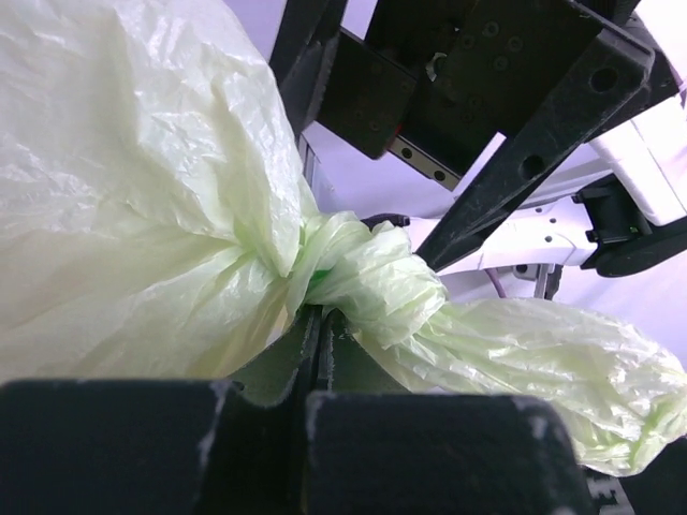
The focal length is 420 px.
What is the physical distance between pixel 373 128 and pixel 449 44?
0.05 m

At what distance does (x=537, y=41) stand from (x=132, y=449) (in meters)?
0.17

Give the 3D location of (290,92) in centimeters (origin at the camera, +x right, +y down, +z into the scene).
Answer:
(-2.1, -6.8, 17.0)

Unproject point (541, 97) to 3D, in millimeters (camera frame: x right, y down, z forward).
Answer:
(74, -61, 155)

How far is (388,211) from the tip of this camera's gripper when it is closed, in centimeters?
70.3

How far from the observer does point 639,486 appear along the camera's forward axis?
867mm

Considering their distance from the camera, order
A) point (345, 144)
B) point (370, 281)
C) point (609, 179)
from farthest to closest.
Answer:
point (345, 144), point (609, 179), point (370, 281)

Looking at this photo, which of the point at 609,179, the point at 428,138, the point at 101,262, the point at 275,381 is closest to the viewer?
the point at 275,381

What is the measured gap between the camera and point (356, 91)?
7.69 inches

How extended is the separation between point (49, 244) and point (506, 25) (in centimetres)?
18.8

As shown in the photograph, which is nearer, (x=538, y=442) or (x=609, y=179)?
(x=538, y=442)

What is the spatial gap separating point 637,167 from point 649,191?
43 millimetres

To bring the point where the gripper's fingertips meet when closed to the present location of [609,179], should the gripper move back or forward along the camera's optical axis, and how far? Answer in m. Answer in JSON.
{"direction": "forward", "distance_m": 0.292}

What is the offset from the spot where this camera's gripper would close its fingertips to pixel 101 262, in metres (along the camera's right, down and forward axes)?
(-0.088, -0.017, 0.014)

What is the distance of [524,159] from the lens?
14.6cm

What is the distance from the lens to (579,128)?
137mm

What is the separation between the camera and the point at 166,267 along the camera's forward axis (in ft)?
0.52

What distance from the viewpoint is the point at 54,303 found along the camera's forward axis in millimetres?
164

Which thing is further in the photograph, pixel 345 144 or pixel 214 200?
pixel 345 144

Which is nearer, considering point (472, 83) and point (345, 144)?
point (472, 83)

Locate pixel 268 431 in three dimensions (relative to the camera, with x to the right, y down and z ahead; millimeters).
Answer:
(-8, 19, 48)

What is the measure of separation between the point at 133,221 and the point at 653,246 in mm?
450

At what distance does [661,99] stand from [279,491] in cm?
30.9

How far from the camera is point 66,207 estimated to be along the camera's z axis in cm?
16.4

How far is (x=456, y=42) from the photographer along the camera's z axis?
159 mm

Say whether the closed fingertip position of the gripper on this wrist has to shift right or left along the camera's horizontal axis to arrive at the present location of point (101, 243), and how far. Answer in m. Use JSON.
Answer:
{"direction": "left", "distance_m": 0.089}

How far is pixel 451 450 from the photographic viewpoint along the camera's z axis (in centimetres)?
3.1
